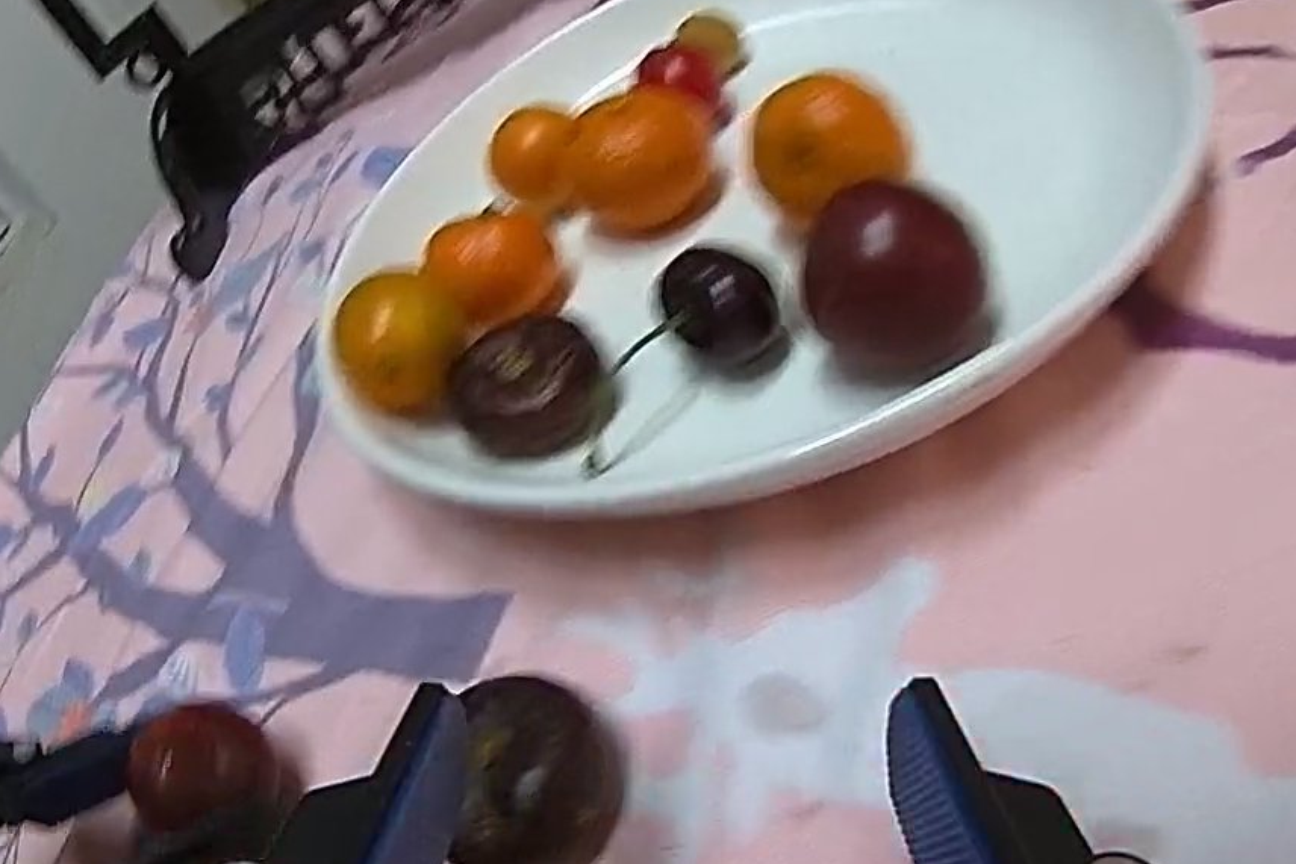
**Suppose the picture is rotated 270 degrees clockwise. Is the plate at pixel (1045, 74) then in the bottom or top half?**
top

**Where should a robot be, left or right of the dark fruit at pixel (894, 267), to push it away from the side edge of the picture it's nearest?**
right

